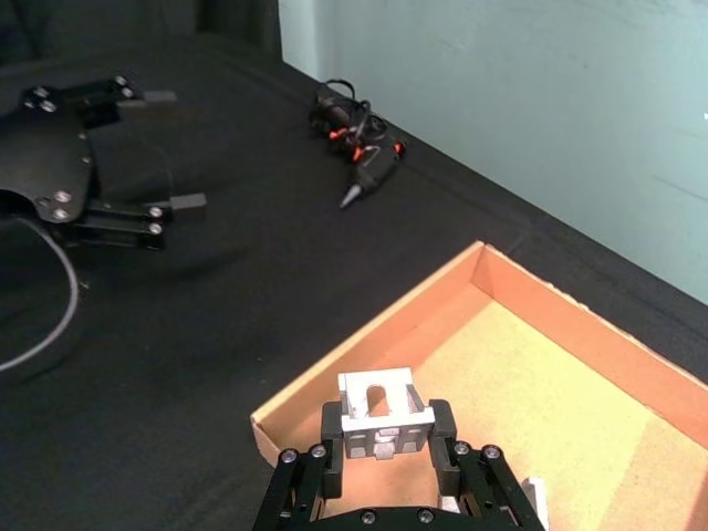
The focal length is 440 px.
* **the surface at <441, 239> depth (inches):** 15
* **the box wall @ <377, 331> z-depth (inches):** 10
* **distance between the surface at <386, 488> and the surface at <595, 189> (inches):** 23
